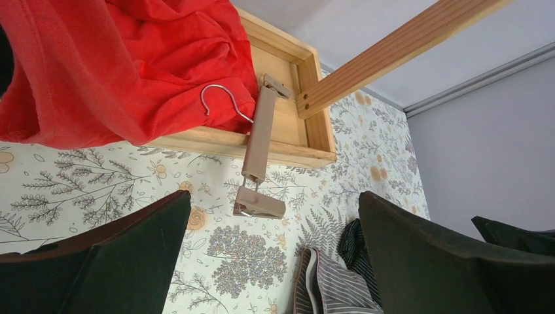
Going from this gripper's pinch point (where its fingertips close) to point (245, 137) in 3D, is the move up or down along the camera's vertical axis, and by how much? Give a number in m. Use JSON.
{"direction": "up", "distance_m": 0.049}

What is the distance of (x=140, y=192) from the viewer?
0.319 m

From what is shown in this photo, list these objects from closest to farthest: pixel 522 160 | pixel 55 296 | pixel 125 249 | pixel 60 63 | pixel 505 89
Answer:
pixel 55 296, pixel 125 249, pixel 60 63, pixel 522 160, pixel 505 89

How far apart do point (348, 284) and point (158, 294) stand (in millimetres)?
398

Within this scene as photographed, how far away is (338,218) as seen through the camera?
1.736 ft

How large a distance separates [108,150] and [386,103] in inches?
29.28

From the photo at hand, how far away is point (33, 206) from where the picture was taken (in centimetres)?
25.6

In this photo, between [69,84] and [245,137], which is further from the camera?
[245,137]

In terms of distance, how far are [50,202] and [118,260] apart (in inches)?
9.82

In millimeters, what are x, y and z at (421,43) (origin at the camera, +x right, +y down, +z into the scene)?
(185, -150, 362)

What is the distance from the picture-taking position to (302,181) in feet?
1.627

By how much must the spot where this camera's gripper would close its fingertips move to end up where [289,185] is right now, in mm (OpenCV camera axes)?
(21, 24, 324)

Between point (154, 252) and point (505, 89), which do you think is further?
point (505, 89)

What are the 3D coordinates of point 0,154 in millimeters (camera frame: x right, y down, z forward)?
(-252, -5, 253)

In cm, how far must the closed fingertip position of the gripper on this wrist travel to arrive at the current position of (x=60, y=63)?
14.4

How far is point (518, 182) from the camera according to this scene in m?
0.702

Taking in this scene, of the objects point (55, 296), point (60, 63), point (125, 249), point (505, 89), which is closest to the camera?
point (55, 296)

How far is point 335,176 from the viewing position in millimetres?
561

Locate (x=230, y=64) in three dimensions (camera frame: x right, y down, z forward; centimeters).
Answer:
(-7.2, -14.1, 41.7)

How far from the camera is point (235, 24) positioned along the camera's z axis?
1.406 ft

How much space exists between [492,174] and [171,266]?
2.882 feet

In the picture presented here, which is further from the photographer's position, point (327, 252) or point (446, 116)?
point (446, 116)

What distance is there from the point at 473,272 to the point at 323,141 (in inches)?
17.45

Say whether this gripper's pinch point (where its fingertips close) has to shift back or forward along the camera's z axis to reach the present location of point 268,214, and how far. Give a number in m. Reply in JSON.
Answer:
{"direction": "forward", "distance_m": 0.159}

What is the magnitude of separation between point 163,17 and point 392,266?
1.207 feet

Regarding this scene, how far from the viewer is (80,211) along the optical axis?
0.912 ft

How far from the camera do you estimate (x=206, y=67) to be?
35.7cm
